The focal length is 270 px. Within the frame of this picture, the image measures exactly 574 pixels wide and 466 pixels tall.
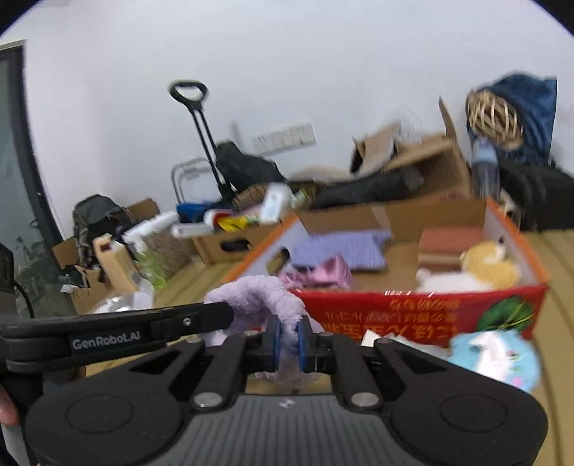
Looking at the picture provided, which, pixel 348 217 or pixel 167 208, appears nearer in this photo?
pixel 348 217

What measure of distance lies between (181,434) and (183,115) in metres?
1.31

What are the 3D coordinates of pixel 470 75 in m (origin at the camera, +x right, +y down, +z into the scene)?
(0.626, -0.631, 0.588)

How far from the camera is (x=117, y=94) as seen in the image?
3.533 ft

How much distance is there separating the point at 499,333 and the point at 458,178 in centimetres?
44.3

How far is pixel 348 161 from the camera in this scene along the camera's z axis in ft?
3.05

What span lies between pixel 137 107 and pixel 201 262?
3.728 feet

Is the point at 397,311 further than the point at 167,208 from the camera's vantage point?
No

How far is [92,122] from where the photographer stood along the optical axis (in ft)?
3.99

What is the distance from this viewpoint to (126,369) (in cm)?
6.3

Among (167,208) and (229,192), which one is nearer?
(229,192)

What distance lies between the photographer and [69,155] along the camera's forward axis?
1.28m

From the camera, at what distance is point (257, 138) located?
1007mm

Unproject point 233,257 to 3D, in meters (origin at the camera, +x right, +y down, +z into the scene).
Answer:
(-0.111, -0.003, 0.534)

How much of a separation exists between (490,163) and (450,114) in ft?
1.35

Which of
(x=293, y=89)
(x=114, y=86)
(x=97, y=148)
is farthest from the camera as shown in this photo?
(x=97, y=148)

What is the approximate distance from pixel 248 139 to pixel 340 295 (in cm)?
97.9

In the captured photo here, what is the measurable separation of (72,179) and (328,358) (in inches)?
79.28

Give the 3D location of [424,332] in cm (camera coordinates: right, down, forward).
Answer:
(12.0, 6.4, 20.7)

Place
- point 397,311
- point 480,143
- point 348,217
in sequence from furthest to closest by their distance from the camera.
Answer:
point 480,143
point 348,217
point 397,311

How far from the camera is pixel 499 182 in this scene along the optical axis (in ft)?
1.37

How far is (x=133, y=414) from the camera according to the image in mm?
45

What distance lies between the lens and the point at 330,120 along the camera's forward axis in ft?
2.87
